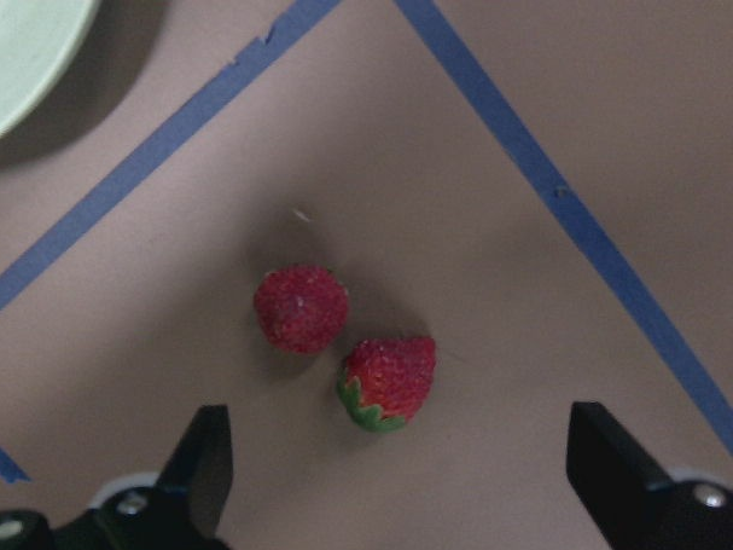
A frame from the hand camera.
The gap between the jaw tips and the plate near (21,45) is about seventeen centimetres.
